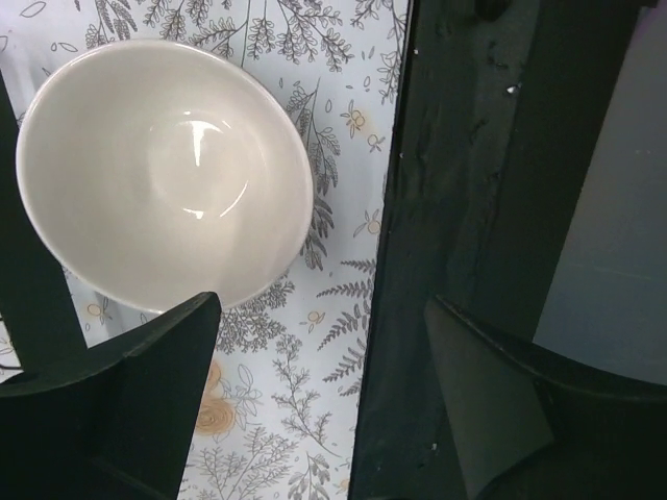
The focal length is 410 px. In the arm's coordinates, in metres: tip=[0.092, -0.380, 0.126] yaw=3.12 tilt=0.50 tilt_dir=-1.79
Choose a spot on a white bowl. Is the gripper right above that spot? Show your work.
White bowl: pixel (165, 179)
Where the gripper would land: (305, 219)
Gap right in the image ≈ -0.078 m
Gap up in the image ≈ 0.025 m
Image right, in the arm's axes = (cos(yaw), sin(yaw)) = (cos(3.12), sin(3.12)) = (-1.000, 0.022)
Image up, in the arm's axes = (-sin(yaw), cos(yaw)) = (-0.022, -1.000)
Move = gap right × image right + gap up × image up = -0.078 × (-1.000, 0.022) + 0.025 × (-0.022, -1.000) = (0.077, -0.027) m
Target = tip + move = (0.092, -0.380) + (0.077, -0.027) = (0.169, -0.407) m
Length of the move = √(0.077² + (-0.027)²) = 0.082 m
Lined up (within 0.02 m)? 0.082 ≥ 0.02, so no
